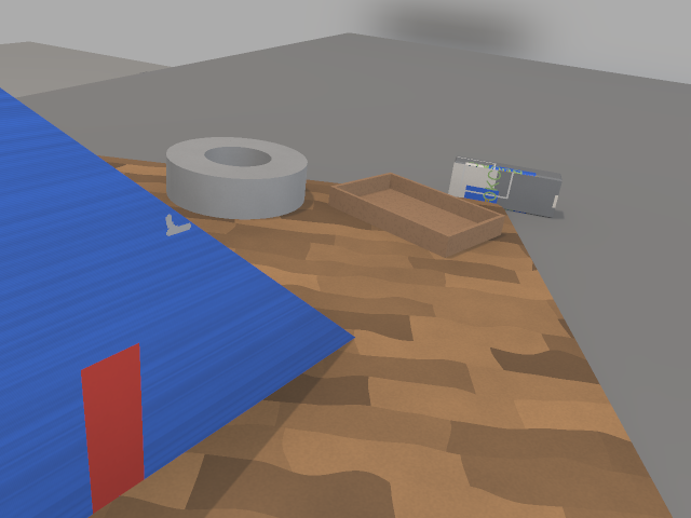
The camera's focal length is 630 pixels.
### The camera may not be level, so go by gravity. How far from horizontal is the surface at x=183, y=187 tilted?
90 degrees.

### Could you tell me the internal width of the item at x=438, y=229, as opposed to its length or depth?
4.2 cm.

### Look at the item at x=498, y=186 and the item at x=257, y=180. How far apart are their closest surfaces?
8.2 cm.

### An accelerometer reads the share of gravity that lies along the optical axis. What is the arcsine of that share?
25 degrees.

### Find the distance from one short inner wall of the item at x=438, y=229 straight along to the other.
6.7 cm.

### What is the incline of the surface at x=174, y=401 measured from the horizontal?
90 degrees.

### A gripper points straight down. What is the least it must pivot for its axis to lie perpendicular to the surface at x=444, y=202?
89 degrees.

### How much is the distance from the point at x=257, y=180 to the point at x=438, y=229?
8.6 cm.

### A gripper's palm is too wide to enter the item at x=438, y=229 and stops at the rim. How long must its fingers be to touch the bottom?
0.8 cm.

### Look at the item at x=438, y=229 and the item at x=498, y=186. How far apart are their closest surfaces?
2.4 cm.

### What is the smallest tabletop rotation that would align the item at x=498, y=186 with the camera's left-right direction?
14 degrees.

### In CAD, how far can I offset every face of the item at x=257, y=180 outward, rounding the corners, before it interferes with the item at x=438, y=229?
1.2 cm.

